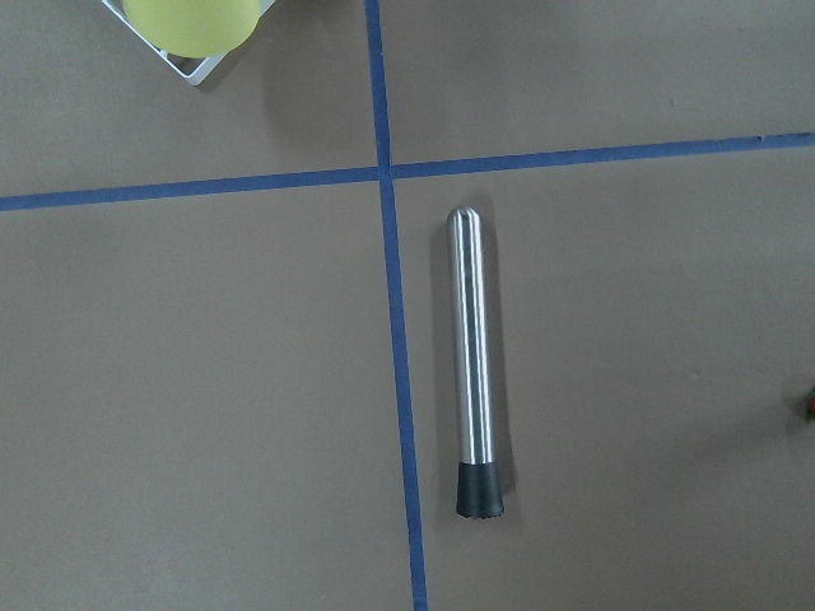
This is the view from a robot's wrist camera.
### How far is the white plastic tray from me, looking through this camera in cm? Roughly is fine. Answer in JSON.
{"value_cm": 40}

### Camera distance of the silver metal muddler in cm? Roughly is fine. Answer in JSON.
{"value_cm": 39}

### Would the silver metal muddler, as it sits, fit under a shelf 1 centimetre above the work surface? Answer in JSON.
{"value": false}

